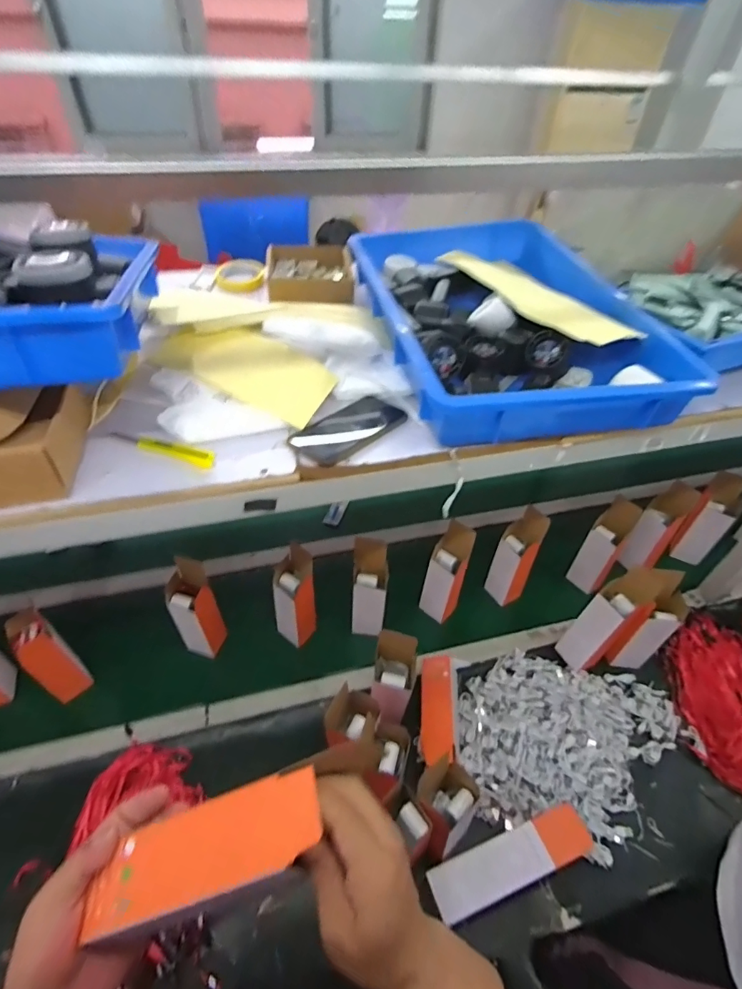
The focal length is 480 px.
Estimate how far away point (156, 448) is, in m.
0.58
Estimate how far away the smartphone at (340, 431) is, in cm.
63.3
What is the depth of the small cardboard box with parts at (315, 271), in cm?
93.5
